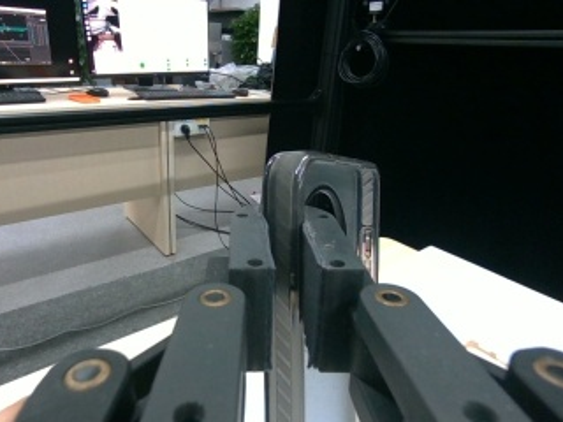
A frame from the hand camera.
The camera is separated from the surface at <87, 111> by ninety-eight centimetres.
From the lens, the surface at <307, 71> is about one hundred forty-four centimetres away.
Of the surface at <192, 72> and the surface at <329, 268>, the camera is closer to the surface at <329, 268>.
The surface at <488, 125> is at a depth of one hundred twelve centimetres.
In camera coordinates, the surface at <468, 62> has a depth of one hundred thirteen centimetres.
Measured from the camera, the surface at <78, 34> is one hundred fifty-seven centimetres away.
